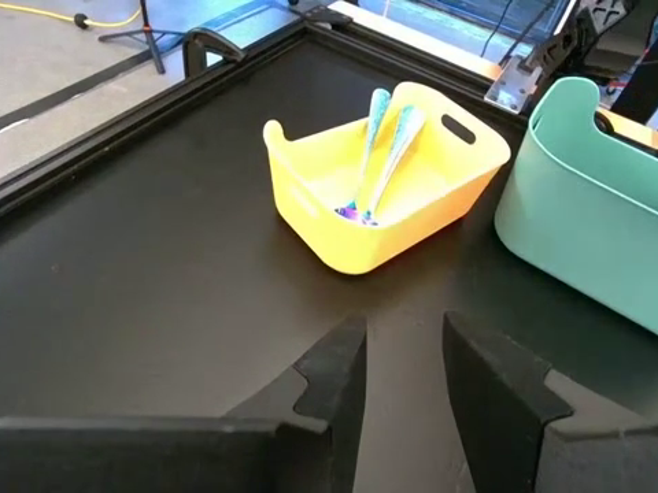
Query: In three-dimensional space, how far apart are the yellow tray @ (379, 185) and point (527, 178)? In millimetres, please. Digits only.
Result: 132
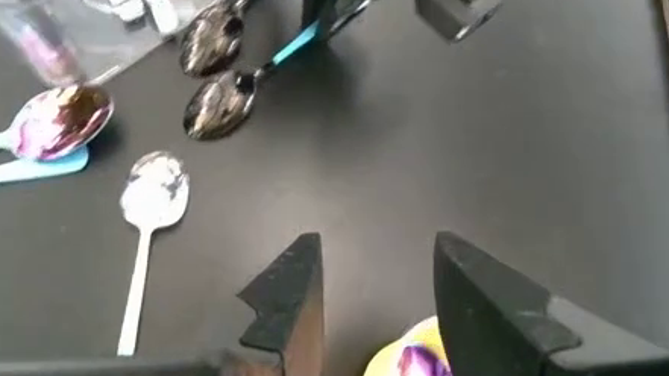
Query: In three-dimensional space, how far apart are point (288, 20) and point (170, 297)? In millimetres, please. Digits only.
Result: 213
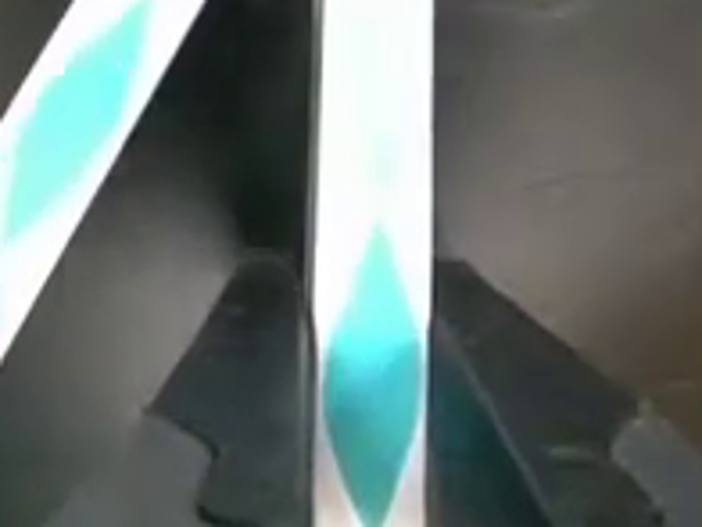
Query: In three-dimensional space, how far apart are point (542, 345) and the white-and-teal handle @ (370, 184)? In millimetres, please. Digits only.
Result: 18
